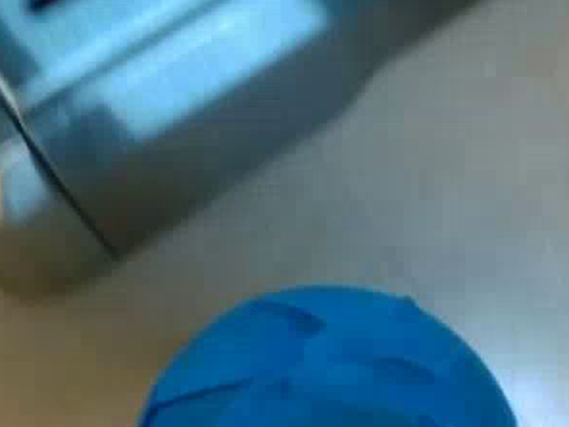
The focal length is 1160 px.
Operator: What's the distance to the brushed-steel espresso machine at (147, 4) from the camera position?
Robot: Roughly 20.6 cm from the viewpoint.
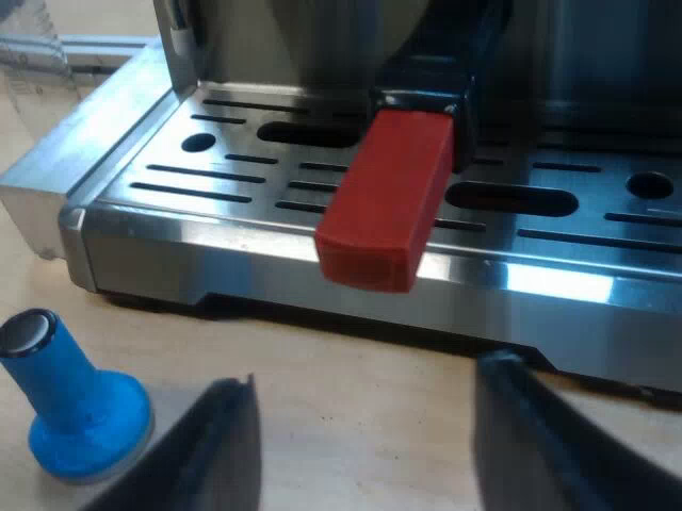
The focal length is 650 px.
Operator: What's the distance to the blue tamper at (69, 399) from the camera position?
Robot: Roughly 25.5 cm from the viewpoint.
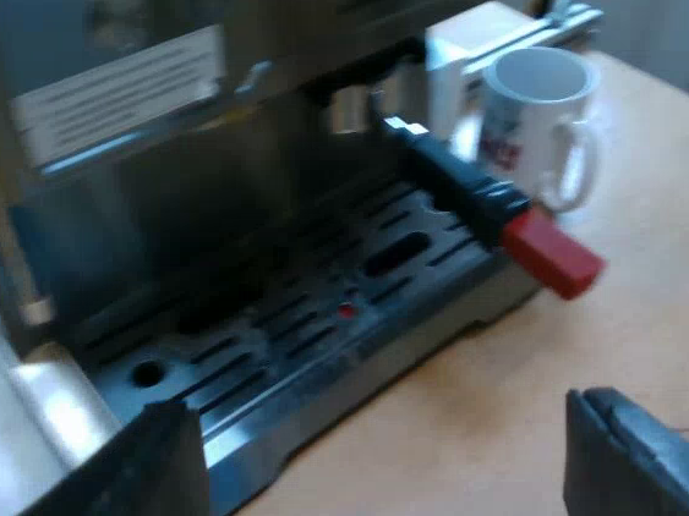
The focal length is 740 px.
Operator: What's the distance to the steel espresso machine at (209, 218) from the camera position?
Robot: Roughly 46.1 cm from the viewpoint.
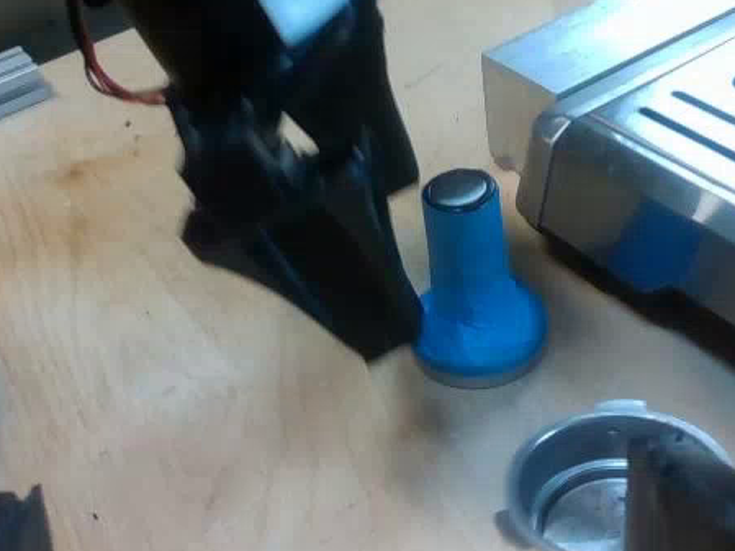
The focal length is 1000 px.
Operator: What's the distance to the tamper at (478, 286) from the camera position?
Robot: Roughly 34.1 cm from the viewpoint.
